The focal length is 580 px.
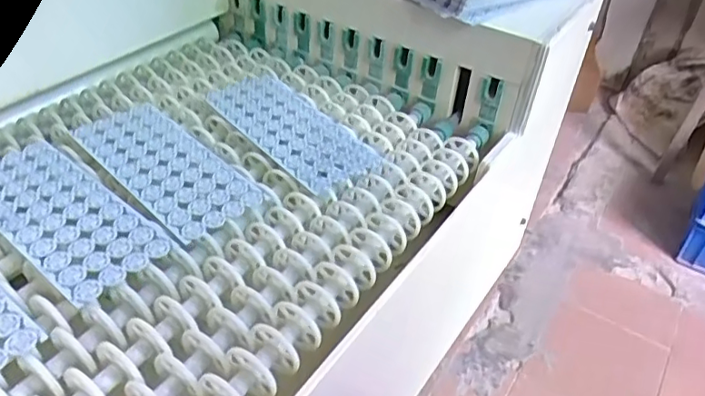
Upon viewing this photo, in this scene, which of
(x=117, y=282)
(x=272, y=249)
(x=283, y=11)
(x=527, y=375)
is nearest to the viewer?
(x=117, y=282)

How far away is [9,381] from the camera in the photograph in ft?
1.197

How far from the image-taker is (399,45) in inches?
25.51

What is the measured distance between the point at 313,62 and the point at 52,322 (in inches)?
17.79

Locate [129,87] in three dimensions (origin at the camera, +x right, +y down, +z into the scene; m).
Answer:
(-0.252, -0.125, 0.651)

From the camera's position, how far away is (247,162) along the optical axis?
54.9 cm

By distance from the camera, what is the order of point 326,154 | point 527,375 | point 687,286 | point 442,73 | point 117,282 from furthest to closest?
point 687,286, point 527,375, point 442,73, point 326,154, point 117,282

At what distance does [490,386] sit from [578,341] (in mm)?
314

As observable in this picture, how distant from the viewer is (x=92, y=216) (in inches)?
18.06

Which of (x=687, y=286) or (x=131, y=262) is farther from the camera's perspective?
(x=687, y=286)

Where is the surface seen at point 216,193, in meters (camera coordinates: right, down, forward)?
(-0.115, -0.004, 0.488)

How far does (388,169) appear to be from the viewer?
1.796 feet

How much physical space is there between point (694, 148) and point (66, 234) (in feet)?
7.455

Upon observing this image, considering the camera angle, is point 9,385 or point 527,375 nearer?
point 9,385

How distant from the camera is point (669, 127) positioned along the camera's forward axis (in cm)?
246.4

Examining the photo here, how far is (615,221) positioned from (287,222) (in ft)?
6.125

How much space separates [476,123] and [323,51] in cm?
21.2

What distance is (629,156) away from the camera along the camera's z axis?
235.0 cm

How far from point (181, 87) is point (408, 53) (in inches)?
10.12

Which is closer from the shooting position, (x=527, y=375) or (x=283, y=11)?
(x=283, y=11)

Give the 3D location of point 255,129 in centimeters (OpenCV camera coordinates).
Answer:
(-9.6, -6.8, 57.0)

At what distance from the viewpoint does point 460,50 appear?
23.53 inches

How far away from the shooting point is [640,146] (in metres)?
2.454
